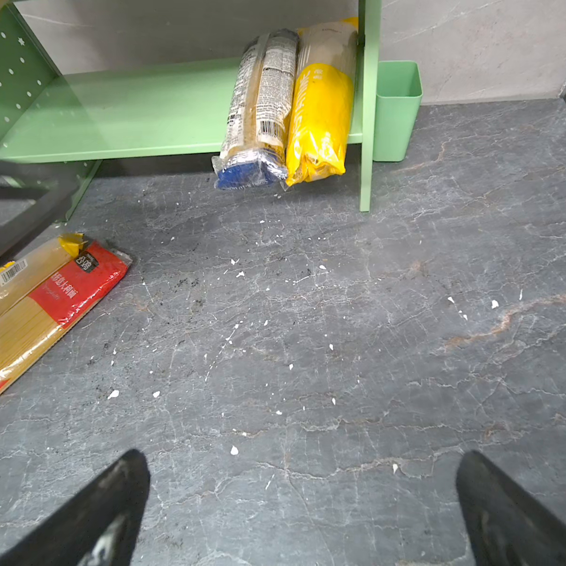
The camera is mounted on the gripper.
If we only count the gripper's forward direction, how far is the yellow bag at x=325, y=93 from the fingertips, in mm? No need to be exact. about 317 mm
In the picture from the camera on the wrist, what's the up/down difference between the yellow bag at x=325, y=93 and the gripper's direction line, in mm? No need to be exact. 104 mm up
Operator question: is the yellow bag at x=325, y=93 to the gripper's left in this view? no
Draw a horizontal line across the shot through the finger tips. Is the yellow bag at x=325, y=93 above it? yes
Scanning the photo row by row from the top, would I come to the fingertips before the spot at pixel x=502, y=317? no
